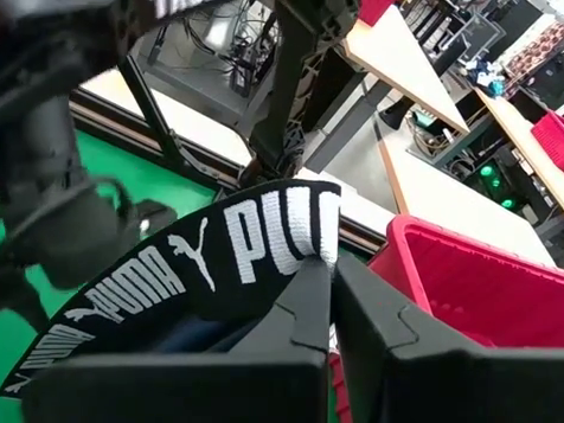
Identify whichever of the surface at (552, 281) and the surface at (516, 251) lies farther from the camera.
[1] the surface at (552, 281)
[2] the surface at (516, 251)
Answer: [2]
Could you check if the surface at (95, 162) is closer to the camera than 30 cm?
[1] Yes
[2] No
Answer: [2]
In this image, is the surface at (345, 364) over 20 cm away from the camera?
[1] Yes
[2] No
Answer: [2]
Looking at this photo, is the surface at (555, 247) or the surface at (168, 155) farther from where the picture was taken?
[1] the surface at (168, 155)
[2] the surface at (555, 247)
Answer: [2]
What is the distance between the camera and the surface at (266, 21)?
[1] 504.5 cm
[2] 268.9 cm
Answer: [2]
